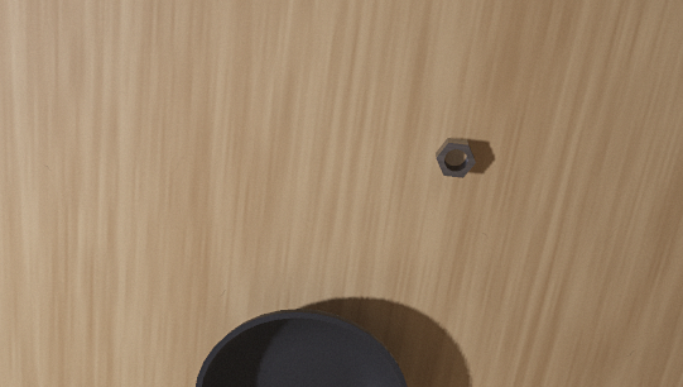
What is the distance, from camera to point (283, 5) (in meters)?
0.338

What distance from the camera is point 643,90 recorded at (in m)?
0.335

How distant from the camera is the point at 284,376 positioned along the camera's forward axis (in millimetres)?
399

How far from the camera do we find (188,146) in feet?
1.195

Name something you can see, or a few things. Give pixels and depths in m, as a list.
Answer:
- nut (460, 168): 0.349 m

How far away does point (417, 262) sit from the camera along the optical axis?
374 millimetres

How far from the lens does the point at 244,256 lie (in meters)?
0.381

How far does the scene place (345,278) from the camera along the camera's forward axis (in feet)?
1.249

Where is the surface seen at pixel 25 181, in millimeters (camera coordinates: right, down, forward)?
(-150, -6, 378)

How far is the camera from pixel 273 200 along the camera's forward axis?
1.213ft
